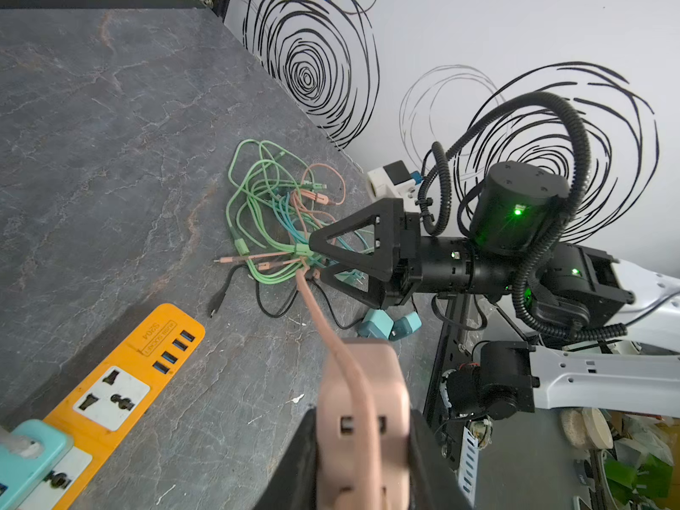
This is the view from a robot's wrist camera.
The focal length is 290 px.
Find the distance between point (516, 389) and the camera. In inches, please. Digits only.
14.0

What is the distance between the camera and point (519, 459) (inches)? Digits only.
19.7

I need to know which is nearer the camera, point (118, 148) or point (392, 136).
point (118, 148)

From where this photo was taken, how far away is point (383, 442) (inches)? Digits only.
3.0

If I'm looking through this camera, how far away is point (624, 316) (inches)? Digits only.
9.2

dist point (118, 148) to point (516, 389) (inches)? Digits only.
22.2

